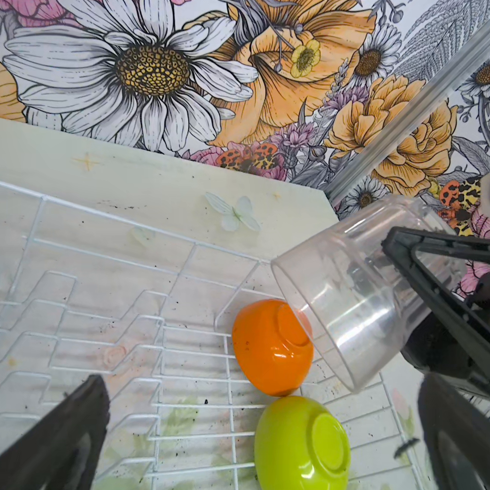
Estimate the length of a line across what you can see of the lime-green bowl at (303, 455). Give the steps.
Actual size ≈ 10.0 cm
Opposite edges: (254, 451), (350, 451)
Size in the image = 350 − 254 = 96 px
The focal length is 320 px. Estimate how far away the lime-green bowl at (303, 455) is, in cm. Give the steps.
Distance from the camera = focal length × actual size ÷ size in the image = 320 × 10.0 ÷ 96 = 33.3 cm
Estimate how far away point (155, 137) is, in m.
0.565
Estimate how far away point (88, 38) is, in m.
0.411
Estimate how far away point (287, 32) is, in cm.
50.5
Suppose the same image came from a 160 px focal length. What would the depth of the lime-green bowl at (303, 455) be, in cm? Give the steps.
Distance from the camera = focal length × actual size ÷ size in the image = 160 × 10.0 ÷ 96 = 16.7 cm
